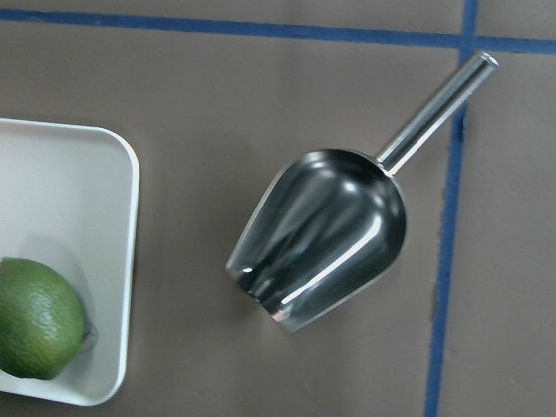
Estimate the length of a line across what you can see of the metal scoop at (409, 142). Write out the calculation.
Real size ~ 23.5 cm
Edge pixels: (255, 298), (494, 58)
Size in the image = sqrt((494 - 255)**2 + (298 - 58)**2) = 339 px
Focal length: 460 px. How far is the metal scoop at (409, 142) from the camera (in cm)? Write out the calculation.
Distance from the camera = focal length * real size / size in the image = 460 * 23.5 / 339 = 31.9 cm
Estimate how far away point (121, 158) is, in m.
0.368
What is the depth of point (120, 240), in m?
0.371
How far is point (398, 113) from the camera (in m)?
0.343
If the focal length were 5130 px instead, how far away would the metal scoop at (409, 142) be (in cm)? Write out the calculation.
Distance from the camera = focal length * real size / size in the image = 5130 * 23.5 / 339 = 355.6 cm
